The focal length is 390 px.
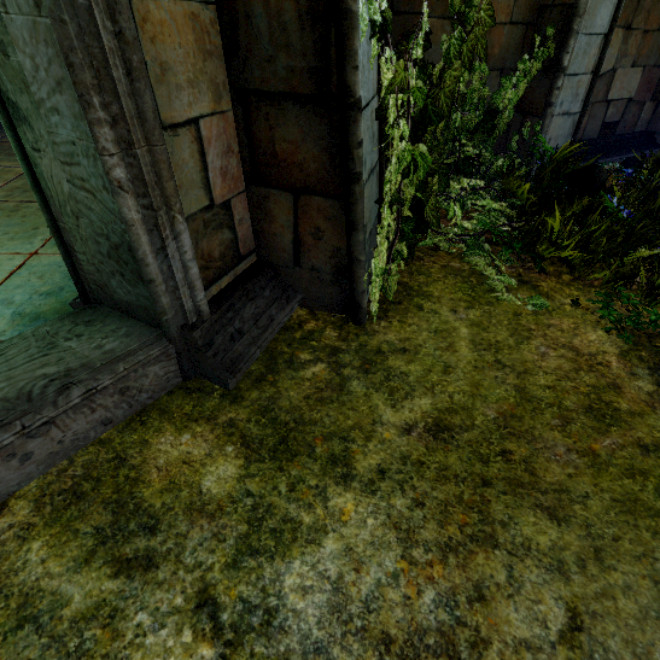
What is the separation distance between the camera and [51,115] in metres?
1.59

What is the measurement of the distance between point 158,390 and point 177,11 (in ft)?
5.99

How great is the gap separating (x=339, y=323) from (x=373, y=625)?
5.71ft

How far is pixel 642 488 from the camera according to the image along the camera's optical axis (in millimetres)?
1730

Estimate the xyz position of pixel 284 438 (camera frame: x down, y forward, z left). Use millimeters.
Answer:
(567, 2007, 239)

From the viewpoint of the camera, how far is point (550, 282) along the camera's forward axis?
304 centimetres

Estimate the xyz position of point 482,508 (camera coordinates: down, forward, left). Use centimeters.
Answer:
(79, 170, -67)

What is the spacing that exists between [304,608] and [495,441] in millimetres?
1179

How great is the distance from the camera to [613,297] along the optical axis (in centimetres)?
291

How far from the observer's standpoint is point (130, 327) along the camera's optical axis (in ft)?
7.10

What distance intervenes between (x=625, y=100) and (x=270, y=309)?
267 inches

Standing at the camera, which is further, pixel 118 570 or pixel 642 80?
pixel 642 80

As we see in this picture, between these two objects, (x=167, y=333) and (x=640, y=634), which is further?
(x=167, y=333)

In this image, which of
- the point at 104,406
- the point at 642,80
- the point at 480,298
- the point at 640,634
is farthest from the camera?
the point at 642,80

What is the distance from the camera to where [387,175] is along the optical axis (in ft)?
8.67

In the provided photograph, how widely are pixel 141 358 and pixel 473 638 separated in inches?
73.9

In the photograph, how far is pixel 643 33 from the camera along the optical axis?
5.36m

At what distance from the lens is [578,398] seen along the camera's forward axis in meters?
2.12

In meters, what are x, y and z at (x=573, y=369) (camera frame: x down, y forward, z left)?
(0.24, 2.30, -1.45)

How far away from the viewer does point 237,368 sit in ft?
7.17

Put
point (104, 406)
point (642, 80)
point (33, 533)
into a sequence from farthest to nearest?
1. point (642, 80)
2. point (104, 406)
3. point (33, 533)

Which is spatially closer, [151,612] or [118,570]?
[151,612]

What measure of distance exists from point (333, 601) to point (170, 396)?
1.36 metres
